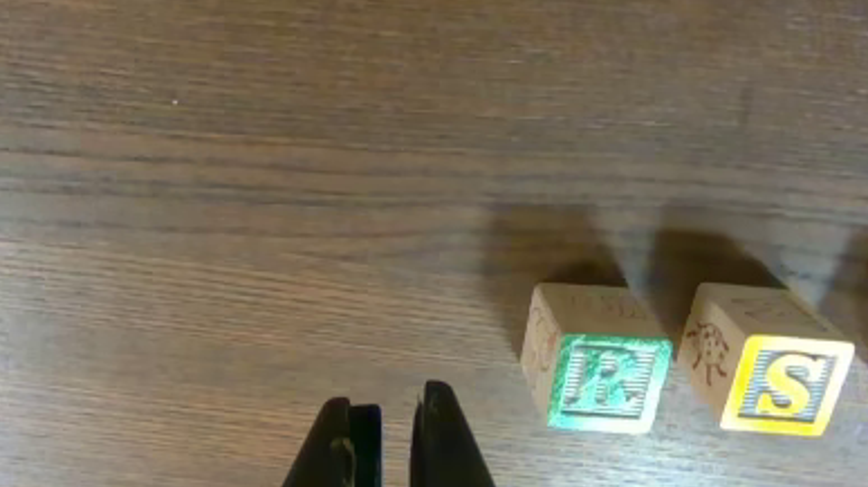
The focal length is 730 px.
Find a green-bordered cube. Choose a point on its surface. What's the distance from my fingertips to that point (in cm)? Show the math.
Where the fingertips would meet: pixel (362, 438), depth ≈ 9.5 cm
Green-bordered cube: pixel (595, 344), depth ≈ 19.2 cm
Forward = object depth − fingertip depth = 19.2 − 9.5 = 9.7 cm
Right of the fingertips ≈ 6.0 cm
Down from the fingertips ≈ 1.0 cm
Distance = √(forward² + right² + down²) = √(9.7² + 6.0² + 1.0²) = 11.4 cm
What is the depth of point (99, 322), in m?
0.222
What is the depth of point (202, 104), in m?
0.201
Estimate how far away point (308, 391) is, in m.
0.230
